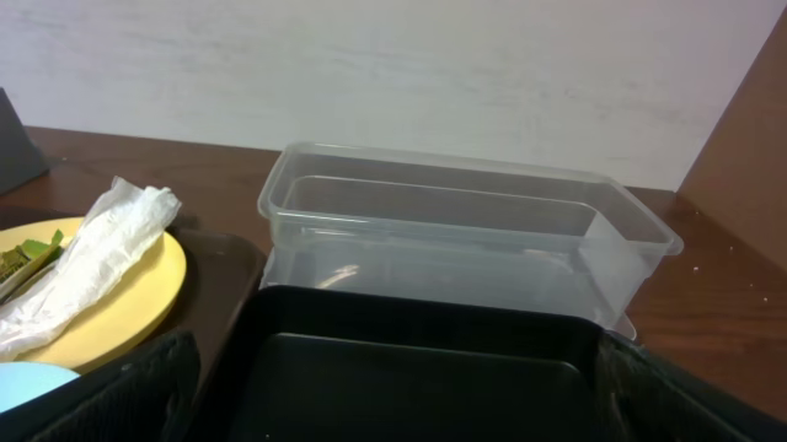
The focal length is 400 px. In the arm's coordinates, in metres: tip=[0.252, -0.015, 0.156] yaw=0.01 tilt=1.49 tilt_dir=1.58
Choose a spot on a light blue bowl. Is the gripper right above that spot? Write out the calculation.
Light blue bowl: pixel (31, 379)
Going straight down, the gripper lands: below the picture
Gap right in the picture ≈ -0.176 m
Gap up in the picture ≈ 0.070 m
Picture right, in the arm's axes = (cos(yaw), sin(yaw)) = (cos(0.01), sin(0.01)) = (1.000, 0.010)
Picture up, in the arm's axes = (-sin(yaw), cos(yaw)) = (-0.010, 1.000)
Move = gap right × picture right + gap up × picture up = -0.176 × (1.000, 0.010) + 0.070 × (-0.010, 1.000) = (-0.177, 0.068) m
Target = tip + move = (0.252, -0.015) + (-0.177, 0.068) = (0.075, 0.053) m
Length of the move = √((-0.177)² + 0.068²) = 0.190 m
Lined up (within 0.02 m)? 0.190 ≥ 0.02, so no
